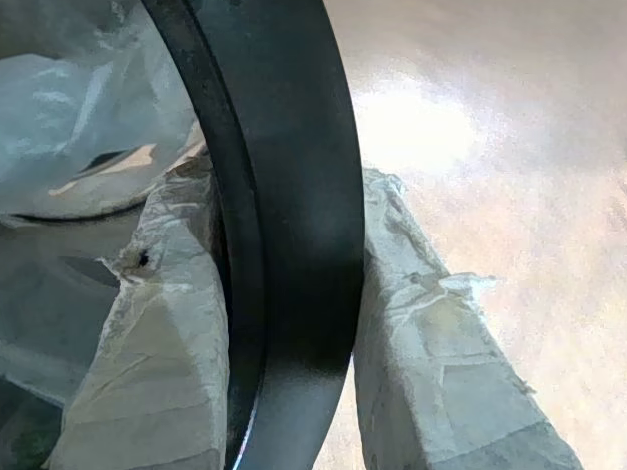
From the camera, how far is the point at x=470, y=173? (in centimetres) 80.8 centimeters.
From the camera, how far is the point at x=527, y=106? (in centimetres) 79.0 centimeters.
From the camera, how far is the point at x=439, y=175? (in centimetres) 79.7 centimeters.
